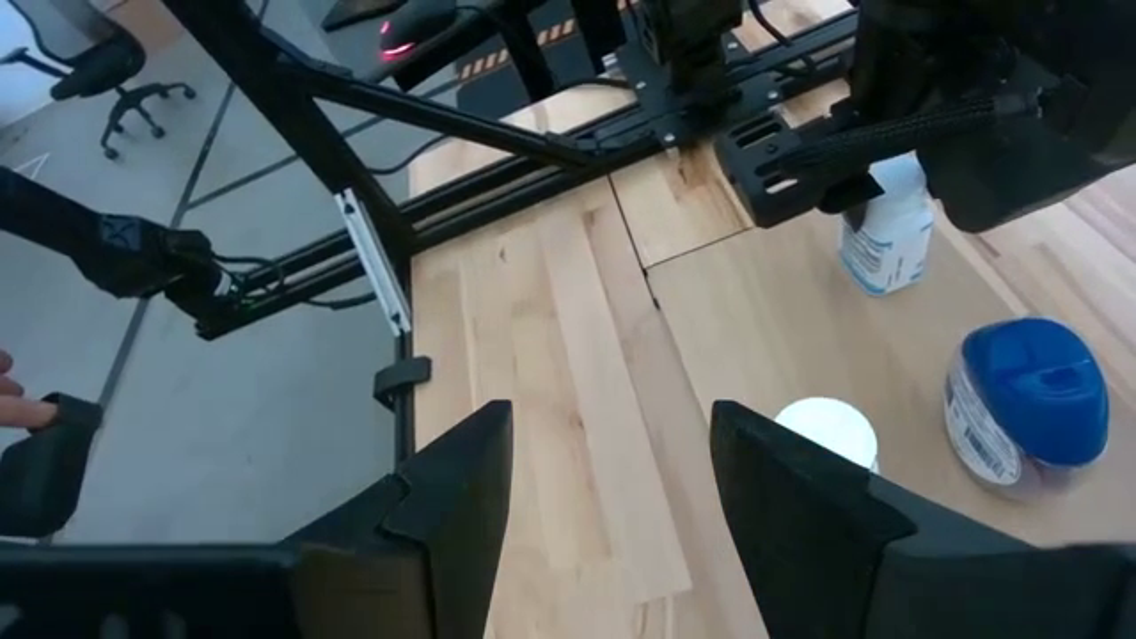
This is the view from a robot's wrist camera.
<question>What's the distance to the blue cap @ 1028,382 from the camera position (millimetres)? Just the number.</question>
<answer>237</answer>
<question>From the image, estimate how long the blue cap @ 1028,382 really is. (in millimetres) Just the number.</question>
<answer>64</answer>
